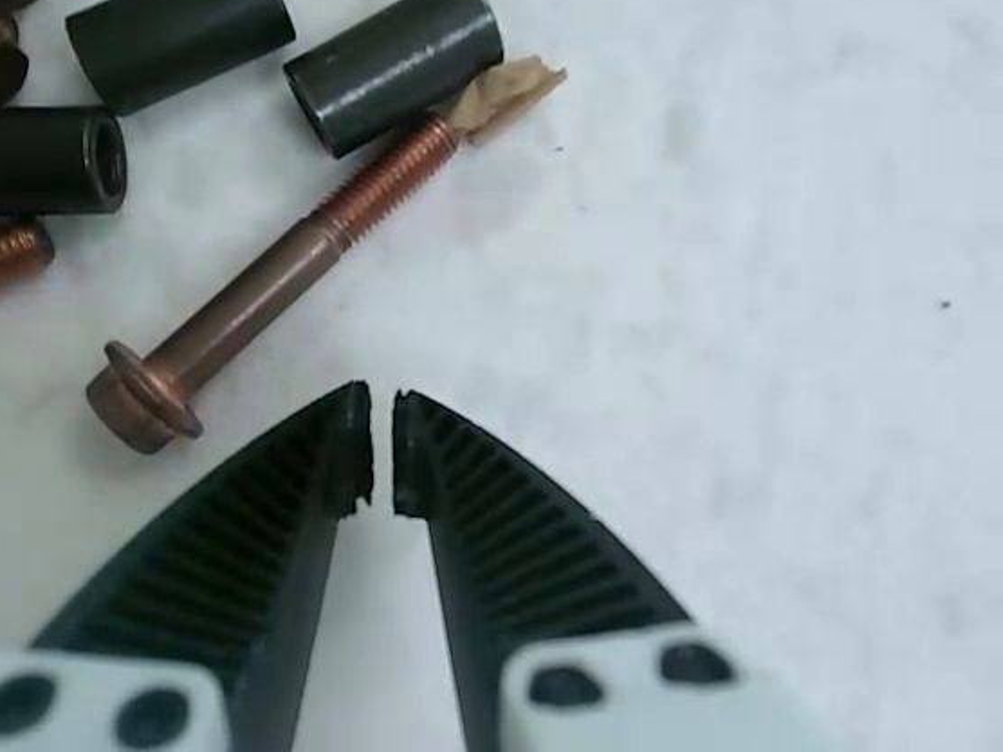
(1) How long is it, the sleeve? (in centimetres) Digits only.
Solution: 3.6
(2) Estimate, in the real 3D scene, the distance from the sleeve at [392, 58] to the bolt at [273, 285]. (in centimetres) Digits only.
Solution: 4.3
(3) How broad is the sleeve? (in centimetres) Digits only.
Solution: 1.8
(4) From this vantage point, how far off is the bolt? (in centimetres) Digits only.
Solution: 13.7
